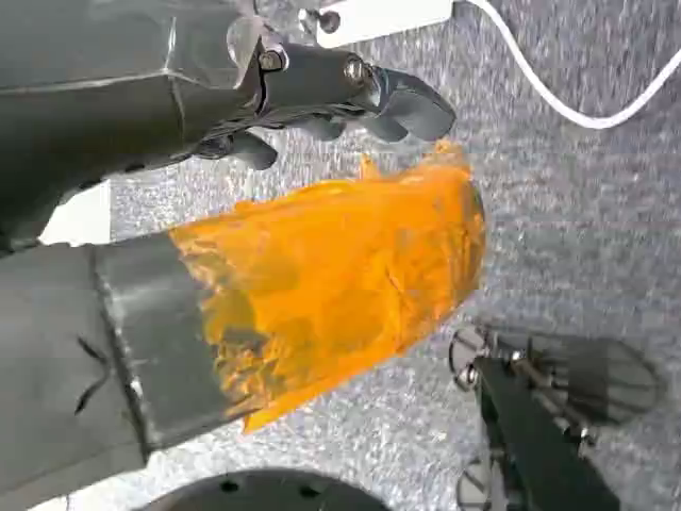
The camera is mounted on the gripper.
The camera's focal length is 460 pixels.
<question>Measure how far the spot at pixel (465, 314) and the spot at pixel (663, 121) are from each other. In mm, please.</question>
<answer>319</answer>
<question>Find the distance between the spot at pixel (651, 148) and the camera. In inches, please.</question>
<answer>19.8</answer>
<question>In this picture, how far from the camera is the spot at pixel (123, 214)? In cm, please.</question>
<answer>122.6</answer>
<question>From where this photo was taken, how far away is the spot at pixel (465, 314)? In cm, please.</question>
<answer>64.7</answer>
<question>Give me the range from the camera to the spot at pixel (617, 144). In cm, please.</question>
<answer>52.4</answer>
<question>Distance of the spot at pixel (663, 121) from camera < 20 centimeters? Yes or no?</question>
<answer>No</answer>
